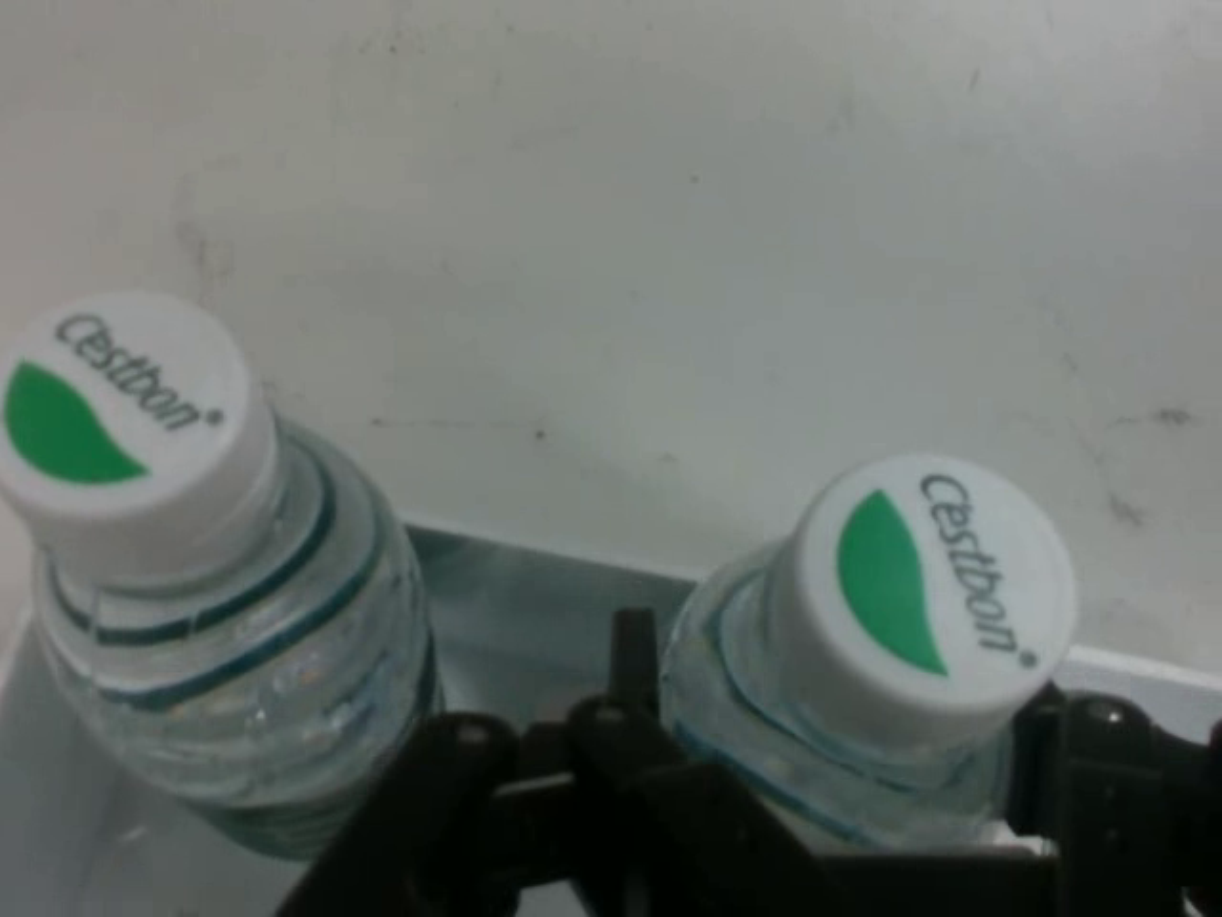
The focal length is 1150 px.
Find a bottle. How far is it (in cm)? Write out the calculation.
Pixel: (231, 616)
Edges: (65, 692), (325, 444)
Apparent size = sqrt((325 - 65)^2 + (692 - 444)^2) = 359 px
Physical size ≈ 5.2 cm
Depth = focal length * physical size / apparent size = 1150 * 5.2 / 359 = 16.7 cm
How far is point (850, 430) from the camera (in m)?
0.348
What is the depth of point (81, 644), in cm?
15.8
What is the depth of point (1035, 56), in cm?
42.1
